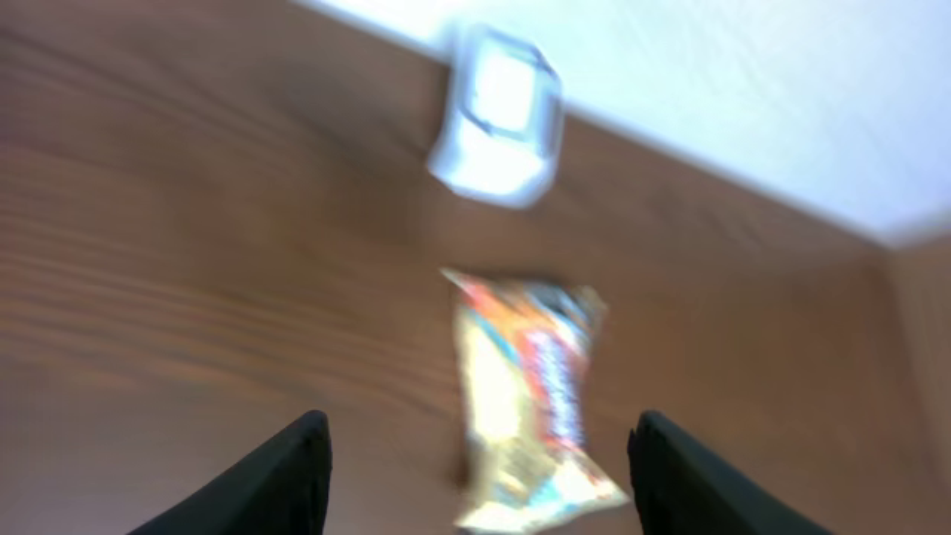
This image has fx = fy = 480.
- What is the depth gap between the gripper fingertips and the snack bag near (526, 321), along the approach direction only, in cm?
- Approx. 26.6 cm.
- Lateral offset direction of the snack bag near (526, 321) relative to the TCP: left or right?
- My answer: right.
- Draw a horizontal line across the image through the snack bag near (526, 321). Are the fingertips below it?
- Yes.
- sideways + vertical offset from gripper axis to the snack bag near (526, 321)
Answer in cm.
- The gripper should go 3.8 cm right and 14.1 cm down.
